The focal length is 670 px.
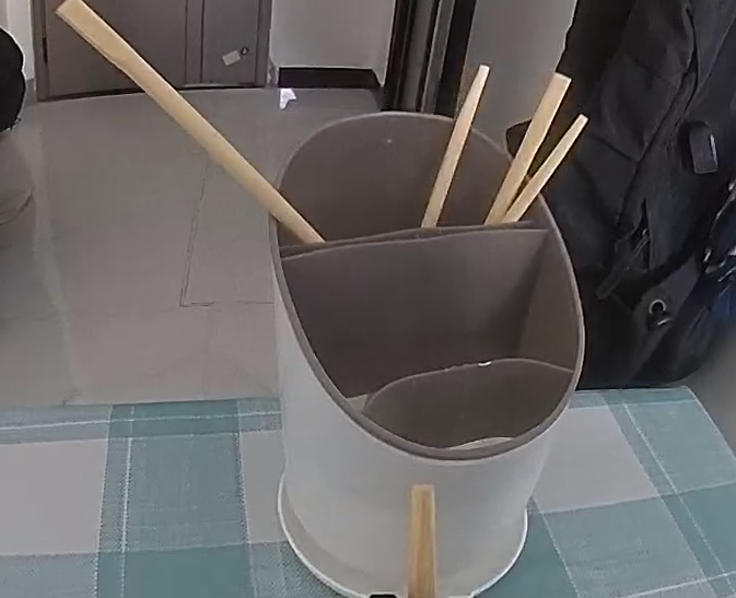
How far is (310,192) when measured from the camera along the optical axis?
0.804 ft

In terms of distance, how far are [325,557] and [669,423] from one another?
243 millimetres

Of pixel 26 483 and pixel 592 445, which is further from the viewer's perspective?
pixel 592 445

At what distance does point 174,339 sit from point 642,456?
882 mm

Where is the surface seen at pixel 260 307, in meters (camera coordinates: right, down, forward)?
(-0.190, 0.012, 1.195)

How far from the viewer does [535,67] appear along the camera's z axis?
3.164 ft

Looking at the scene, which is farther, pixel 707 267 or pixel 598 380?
pixel 598 380

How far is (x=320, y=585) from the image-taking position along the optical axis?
0.275m

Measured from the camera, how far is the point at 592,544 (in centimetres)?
30.5

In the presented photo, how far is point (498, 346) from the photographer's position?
0.892 feet

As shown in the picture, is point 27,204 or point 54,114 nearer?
point 27,204

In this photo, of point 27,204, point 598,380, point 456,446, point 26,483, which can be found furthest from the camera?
point 27,204

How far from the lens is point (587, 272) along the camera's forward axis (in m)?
0.513

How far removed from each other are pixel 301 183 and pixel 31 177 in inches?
66.59

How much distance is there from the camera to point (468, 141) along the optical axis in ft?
0.870

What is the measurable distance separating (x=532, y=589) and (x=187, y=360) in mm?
857

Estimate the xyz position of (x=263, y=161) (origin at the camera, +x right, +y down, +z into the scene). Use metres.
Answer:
(-0.280, -0.376, 1.775)

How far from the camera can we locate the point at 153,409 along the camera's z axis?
0.360 m

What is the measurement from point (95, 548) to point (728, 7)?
0.518 metres

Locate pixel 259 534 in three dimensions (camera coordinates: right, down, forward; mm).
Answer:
(-52, 107, 297)

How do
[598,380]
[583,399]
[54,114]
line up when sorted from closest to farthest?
[583,399] < [598,380] < [54,114]

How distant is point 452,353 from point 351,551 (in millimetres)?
88

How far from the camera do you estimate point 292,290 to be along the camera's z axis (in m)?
0.230
